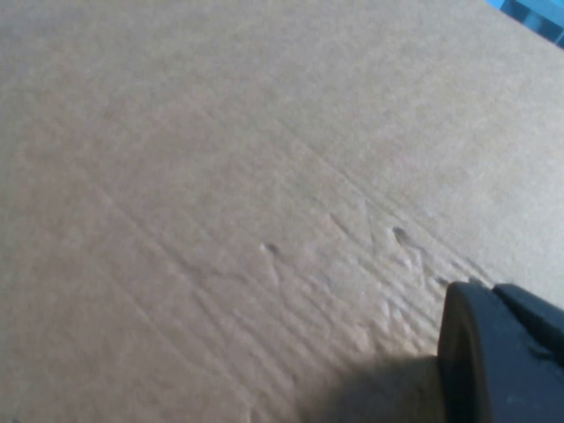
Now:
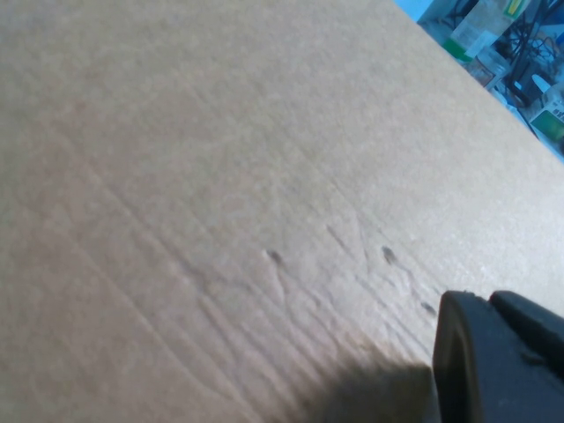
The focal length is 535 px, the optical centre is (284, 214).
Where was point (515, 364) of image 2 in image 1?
on the gripper
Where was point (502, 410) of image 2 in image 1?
on the gripper
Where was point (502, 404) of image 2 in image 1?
on the gripper
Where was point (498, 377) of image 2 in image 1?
on the gripper
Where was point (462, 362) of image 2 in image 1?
on the gripper
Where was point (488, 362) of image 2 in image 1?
on the gripper
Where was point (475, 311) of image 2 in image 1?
on the gripper
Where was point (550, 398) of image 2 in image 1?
on the gripper
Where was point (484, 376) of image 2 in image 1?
on the gripper
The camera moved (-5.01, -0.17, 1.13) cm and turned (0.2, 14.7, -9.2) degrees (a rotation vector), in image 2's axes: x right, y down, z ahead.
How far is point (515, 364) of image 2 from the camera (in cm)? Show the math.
Match in image 1: it moves with the camera, so can't triangulate
Estimated depth ≈ 8.5 cm
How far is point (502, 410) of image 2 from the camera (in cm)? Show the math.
Match in image 1: it moves with the camera, so can't triangulate
Estimated depth ≈ 7.3 cm
